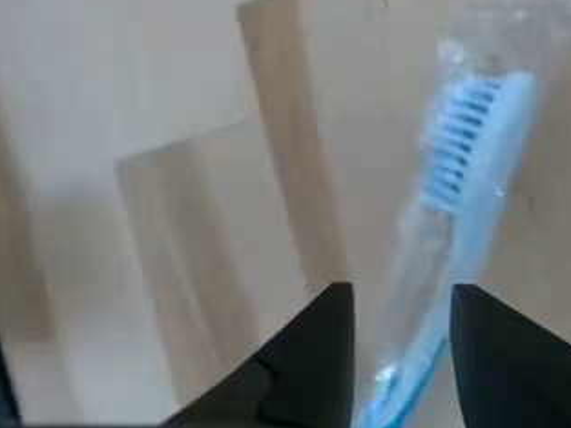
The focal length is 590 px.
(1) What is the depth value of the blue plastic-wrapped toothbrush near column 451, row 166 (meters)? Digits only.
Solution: 0.119
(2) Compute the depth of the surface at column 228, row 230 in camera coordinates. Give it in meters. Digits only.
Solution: 0.144
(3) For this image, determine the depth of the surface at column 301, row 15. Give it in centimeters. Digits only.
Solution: 13.0
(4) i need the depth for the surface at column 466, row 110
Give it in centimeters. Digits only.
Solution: 11.7
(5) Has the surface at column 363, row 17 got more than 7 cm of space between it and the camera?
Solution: Yep
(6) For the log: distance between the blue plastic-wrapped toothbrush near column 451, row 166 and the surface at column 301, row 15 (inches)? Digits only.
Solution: 1.8
